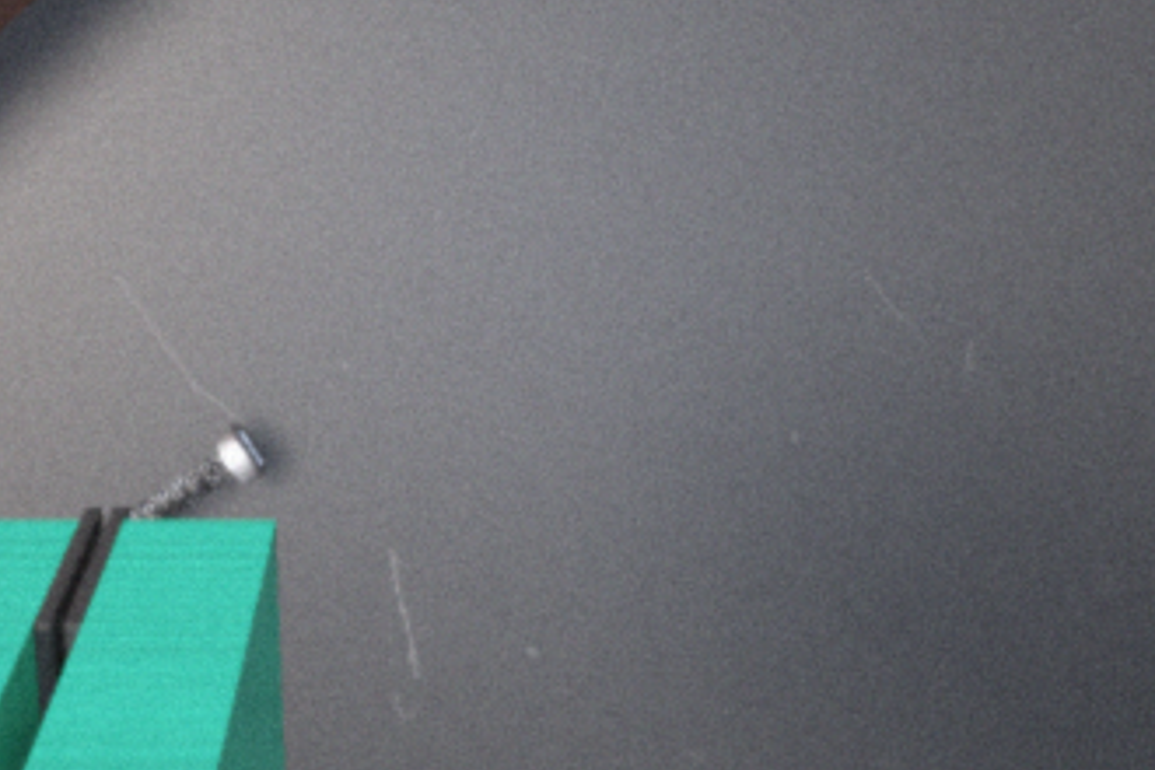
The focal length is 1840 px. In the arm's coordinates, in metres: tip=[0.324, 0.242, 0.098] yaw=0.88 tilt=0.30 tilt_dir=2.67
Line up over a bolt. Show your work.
Bolt: pixel (204, 477)
Spot straight below the gripper: (354, 399)
Error right in the image: about -0.018 m
Error up in the image: about -0.010 m
Image right, in the arm's axes = (cos(yaw), sin(yaw)) = (cos(0.88), sin(0.88)) = (0.637, 0.771)
Image up, in the arm's axes = (-sin(yaw), cos(yaw)) = (-0.771, 0.637)
Move = error right * image right + error up * image up = -0.018 * (0.637, 0.771) + (-0.010) * (-0.771, 0.637) = (-0.004, -0.020) m
Target = tip + move = (0.324, 0.242) + (-0.004, -0.020) = (0.320, 0.222) m
Length of the move = sqrt((-0.004)^2 + (-0.020)^2) = 0.02040 m
Lined up already (within 0.02 m)? 0.02040 >= 0.02, so no
